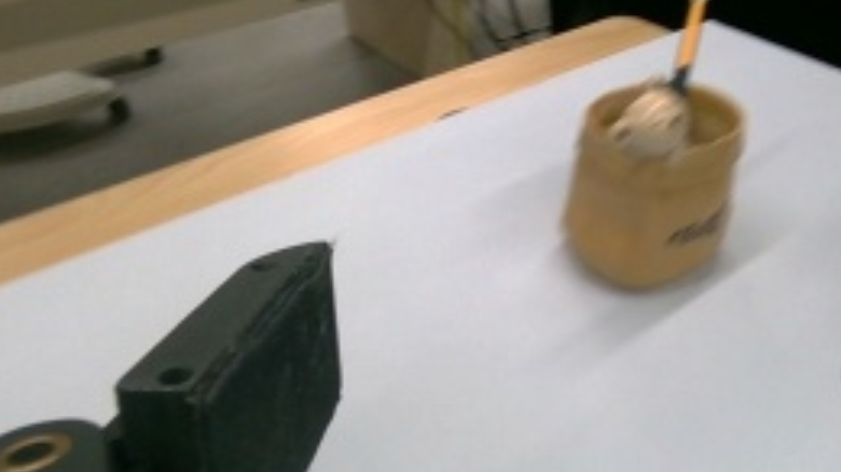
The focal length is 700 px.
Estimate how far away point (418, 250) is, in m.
0.37
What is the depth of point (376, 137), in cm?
50.4
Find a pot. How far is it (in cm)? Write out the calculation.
Pixel: (651, 192)
Edges: (575, 170), (728, 198)
Apparent span = √((728 - 575)² + (198 - 170)²) = 156 px
Real span ≈ 7.3 cm
Depth = focal length × real span / apparent span = 700 × 7.3 / 156 = 32.8 cm
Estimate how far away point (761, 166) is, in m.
0.44
